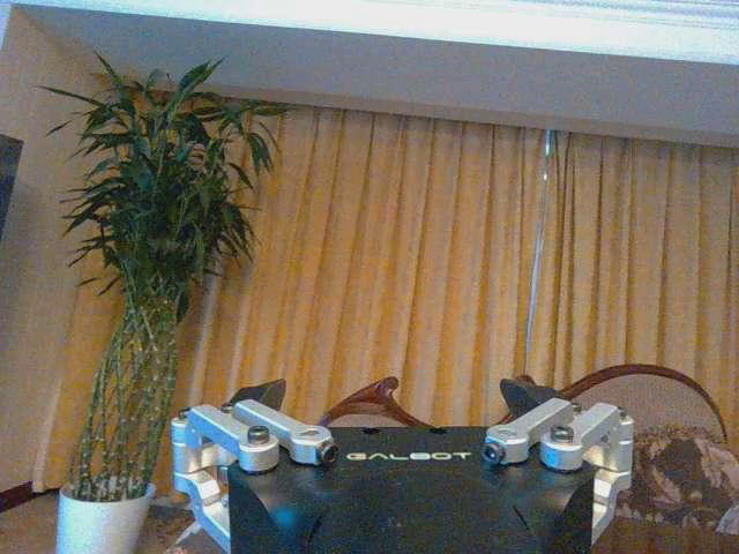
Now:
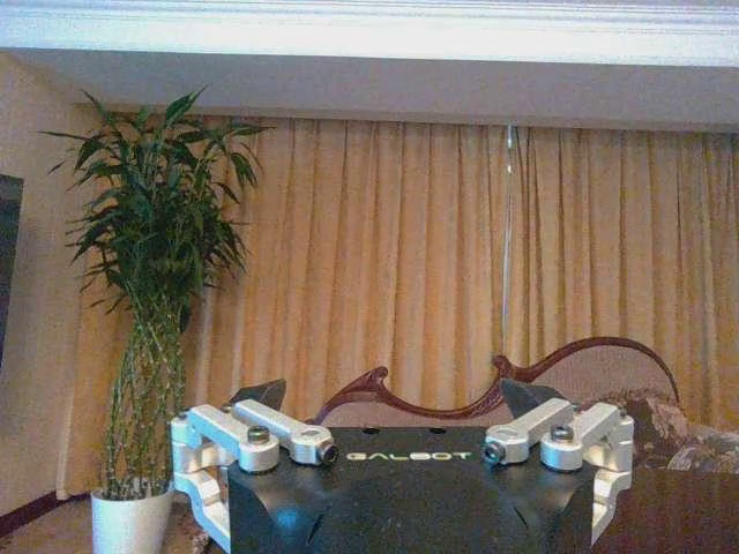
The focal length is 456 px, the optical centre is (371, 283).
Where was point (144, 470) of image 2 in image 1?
[122, 469]
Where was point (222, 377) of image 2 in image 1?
[220, 376]
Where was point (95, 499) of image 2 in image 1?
[63, 497]
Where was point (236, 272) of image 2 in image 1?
[243, 263]
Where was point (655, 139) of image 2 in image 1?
[707, 154]
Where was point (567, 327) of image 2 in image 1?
[598, 352]
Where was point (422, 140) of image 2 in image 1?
[453, 138]
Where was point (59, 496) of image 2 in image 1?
[35, 488]
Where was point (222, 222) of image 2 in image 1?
[231, 205]
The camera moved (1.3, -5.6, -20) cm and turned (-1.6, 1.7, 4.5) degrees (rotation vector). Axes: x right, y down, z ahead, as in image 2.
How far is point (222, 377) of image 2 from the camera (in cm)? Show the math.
Same point in image 1: (220, 376)
Lens distortion: small
Corrected for the turn = (220, 376) rotated by (1.6, -1.7, -4.5) degrees = (213, 376)
Parallax in x = 213 - 222 = -9 px, too small to triangulate
Estimated depth ≈ 264.6 cm
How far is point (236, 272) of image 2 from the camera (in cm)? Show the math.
Same point in image 1: (243, 263)
Lens distortion: small
Corrected for the turn = (243, 263) rotated by (1.6, -1.7, -4.5) degrees = (226, 261)
Parallax in y = 261 - 272 = -11 px
Pixels from centre = 261 - 283 = -22 px
Depth = (focal length · move down - pixels from centre · move ahead) / parallax = (456 · (-5.6) - (-22) · (-20)) / (-11) = (-2553.6 - 440) / (-11) = -2993.6 / (-11) = 272.1 cm
